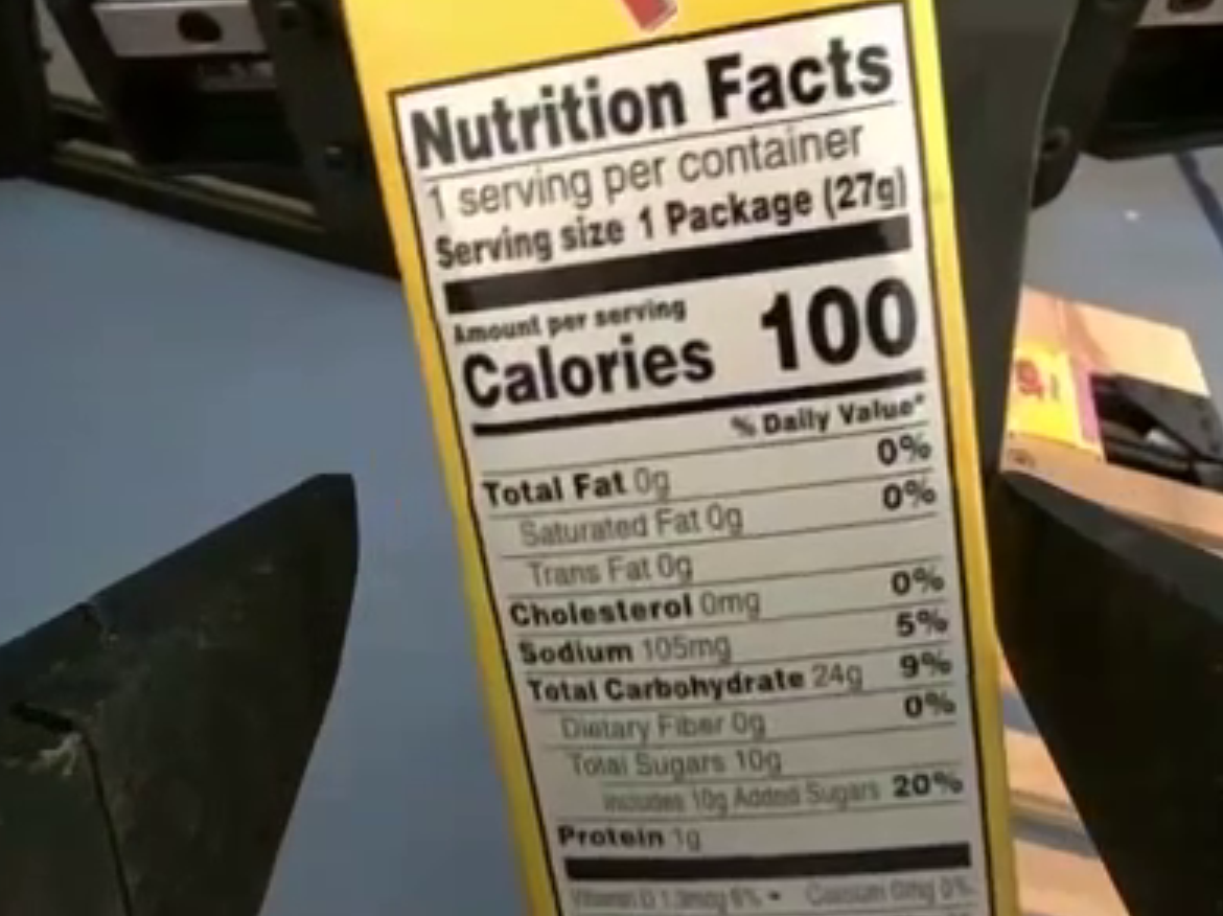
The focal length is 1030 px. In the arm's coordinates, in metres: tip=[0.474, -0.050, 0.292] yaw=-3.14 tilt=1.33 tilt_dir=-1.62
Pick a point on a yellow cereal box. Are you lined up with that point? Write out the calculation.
Yellow cereal box: pixel (641, 10)
Where the gripper would land if it went straight down: below the image
Offset right in the image ≈ -0.019 m
Offset up in the image ≈ -0.009 m (measured parallel to the ground, though from here the point appears above the landing spot)
Image right, in the arm's axes = (cos(yaw), sin(yaw)) = (cos(-3.14), sin(-3.14)) = (-1.000, -0.002)
Image up, in the arm's axes = (-sin(yaw), cos(yaw)) = (0.002, -1.000)
Move = offset right × image right + offset up × image up = -0.019 × (-1.000, -0.002) + (-0.009) × (0.002, -1.000) = (0.019, 0.009) m
Goal = tip + move = (0.474, -0.050) + (0.019, 0.009) = (0.493, -0.041) m
Length of the move = √(0.019² + 0.009²) = 0.021 m
Lined up (within 0.02 m)? 0.021 ≥ 0.02, so no
